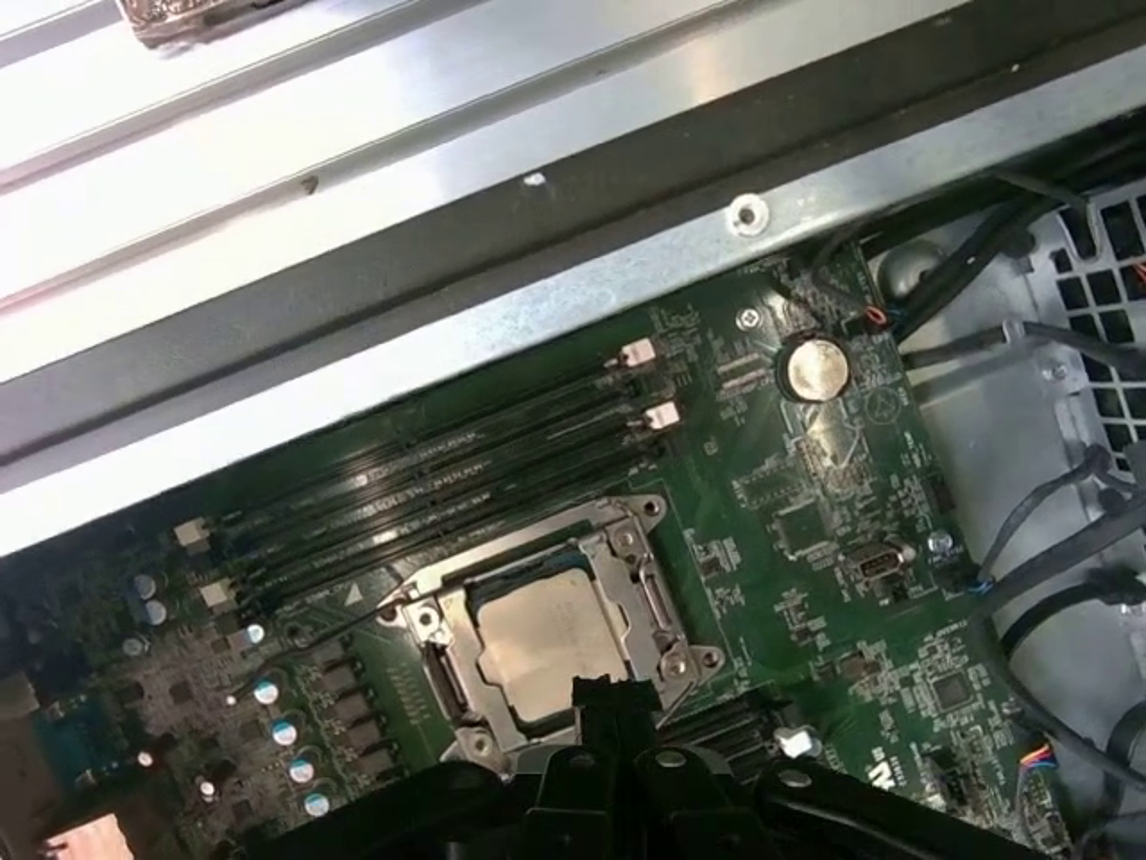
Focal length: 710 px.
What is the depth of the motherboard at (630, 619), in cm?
23.7
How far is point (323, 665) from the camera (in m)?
0.235
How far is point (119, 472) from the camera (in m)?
0.084
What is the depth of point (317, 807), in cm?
23.7
